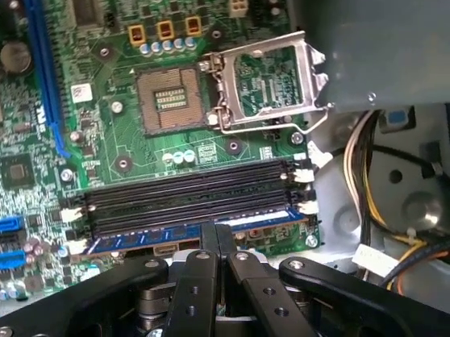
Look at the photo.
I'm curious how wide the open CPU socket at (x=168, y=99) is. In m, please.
0.040 meters.
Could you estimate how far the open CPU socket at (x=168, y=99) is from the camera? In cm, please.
21.3 centimeters.
